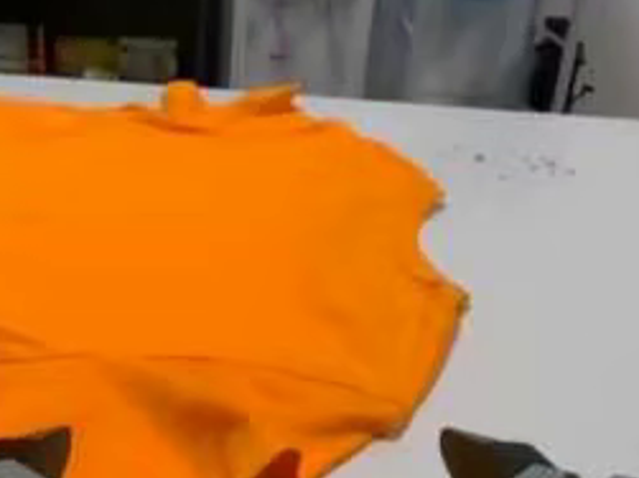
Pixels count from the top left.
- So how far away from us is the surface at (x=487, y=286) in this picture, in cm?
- 48.6 centimetres
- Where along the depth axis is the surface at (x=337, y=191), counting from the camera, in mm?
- 578 millimetres
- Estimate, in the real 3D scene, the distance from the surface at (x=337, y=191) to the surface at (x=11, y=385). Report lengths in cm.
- 29.6 centimetres
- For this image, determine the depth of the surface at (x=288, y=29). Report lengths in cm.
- 181.8 centimetres
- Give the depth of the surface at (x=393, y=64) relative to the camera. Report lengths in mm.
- 2058 millimetres
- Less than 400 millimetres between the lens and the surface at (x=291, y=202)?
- nope
